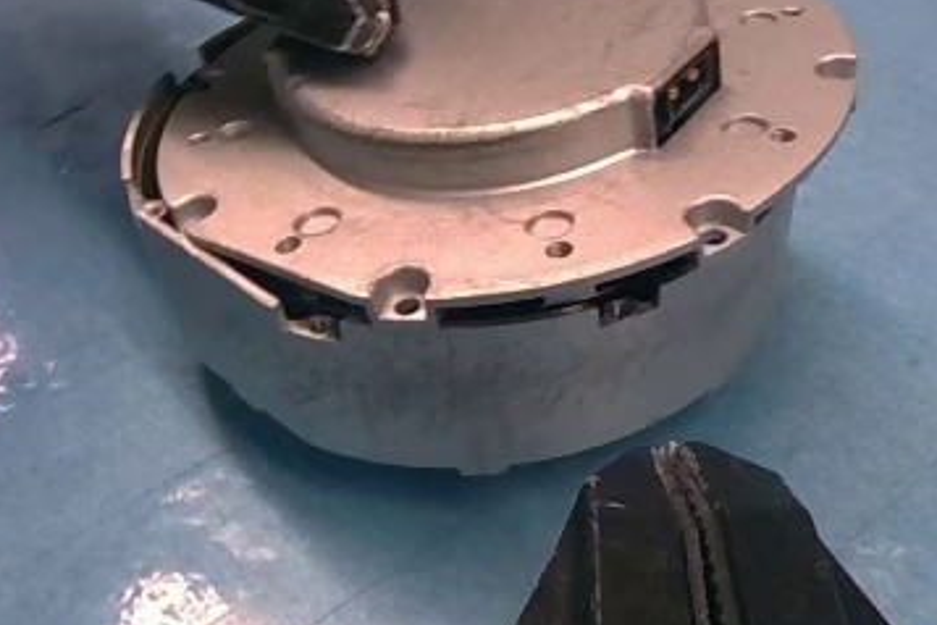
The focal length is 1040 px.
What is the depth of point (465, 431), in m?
0.131
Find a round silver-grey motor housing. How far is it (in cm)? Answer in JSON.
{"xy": [484, 245], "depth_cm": 12.5}
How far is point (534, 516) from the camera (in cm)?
14.6
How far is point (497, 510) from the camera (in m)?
0.146
